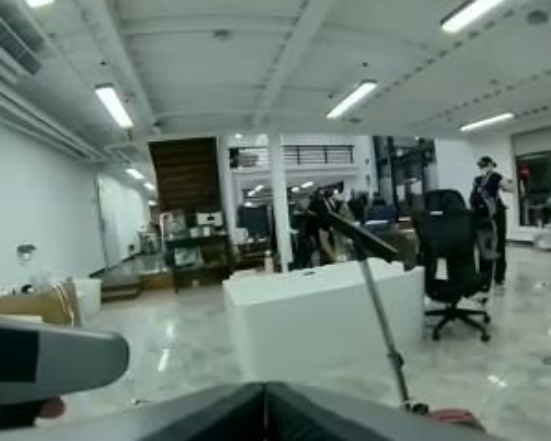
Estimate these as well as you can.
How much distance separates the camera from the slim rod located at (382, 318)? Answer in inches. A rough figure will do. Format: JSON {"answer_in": 34}
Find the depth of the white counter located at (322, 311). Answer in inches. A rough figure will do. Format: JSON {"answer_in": 66}
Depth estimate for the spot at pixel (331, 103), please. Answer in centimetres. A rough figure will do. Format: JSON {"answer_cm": 457}
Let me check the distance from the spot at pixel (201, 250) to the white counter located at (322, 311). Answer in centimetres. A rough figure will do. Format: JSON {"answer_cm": 339}
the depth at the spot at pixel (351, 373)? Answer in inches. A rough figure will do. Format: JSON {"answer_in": 63}
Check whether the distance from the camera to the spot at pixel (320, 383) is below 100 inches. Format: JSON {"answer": true}
